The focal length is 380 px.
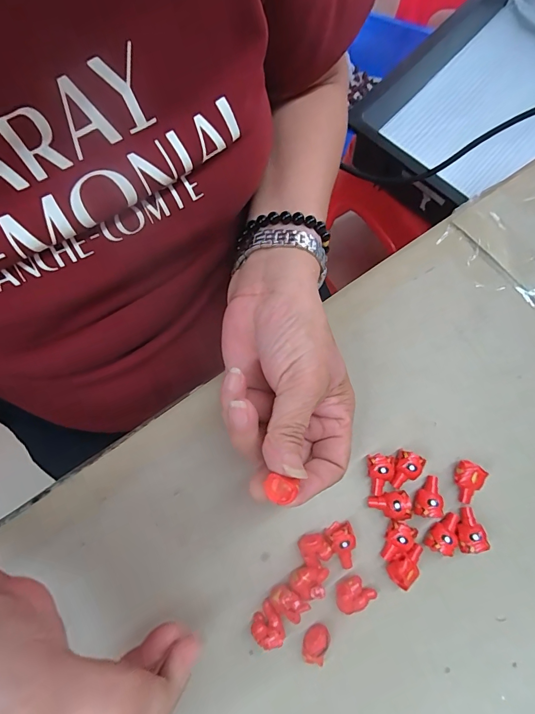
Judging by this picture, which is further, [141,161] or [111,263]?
[111,263]

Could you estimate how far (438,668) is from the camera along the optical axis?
0.754ft

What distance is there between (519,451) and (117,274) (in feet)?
0.916

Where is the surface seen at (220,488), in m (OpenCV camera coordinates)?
(-0.031, 0.087, 0.252)

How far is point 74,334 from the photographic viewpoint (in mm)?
242

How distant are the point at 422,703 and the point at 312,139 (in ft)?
1.237

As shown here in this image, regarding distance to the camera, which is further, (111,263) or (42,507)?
(42,507)

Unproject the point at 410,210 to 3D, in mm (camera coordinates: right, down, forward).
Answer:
(214, -220, 572)

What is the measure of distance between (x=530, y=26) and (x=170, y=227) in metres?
0.787

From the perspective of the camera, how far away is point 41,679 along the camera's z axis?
0.136 metres

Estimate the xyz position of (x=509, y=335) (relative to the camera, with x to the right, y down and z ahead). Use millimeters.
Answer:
(172, -15, 272)

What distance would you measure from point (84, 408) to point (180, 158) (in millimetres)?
213

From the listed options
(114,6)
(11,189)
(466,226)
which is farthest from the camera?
(466,226)

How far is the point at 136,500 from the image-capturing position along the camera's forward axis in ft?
0.845

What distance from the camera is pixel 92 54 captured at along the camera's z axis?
15.8cm

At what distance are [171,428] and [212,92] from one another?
202 millimetres

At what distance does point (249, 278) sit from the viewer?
23.6 centimetres

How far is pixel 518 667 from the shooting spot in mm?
226

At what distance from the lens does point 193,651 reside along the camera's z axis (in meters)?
0.184

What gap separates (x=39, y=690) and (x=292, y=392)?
5.95 inches

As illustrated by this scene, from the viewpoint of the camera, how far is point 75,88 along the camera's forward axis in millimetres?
162

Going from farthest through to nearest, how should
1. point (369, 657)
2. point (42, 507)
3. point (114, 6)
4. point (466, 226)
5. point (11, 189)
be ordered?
point (466, 226) > point (42, 507) > point (369, 657) > point (11, 189) > point (114, 6)

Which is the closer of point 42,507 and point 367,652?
point 367,652
